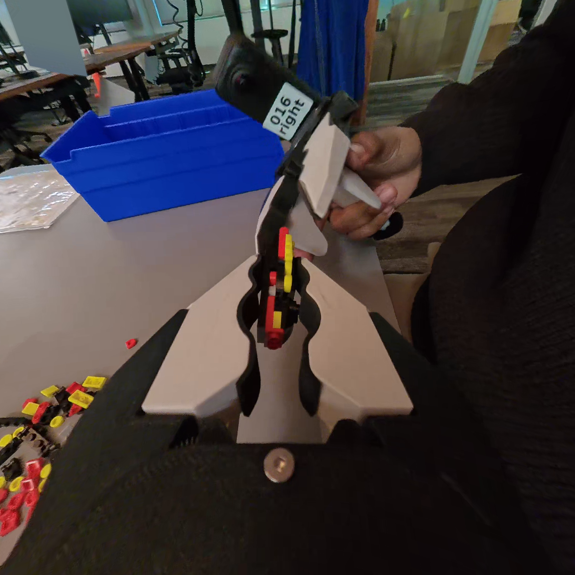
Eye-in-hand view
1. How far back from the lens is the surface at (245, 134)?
33.7 cm
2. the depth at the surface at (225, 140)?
33.8 cm
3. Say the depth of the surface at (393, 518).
4.4 cm
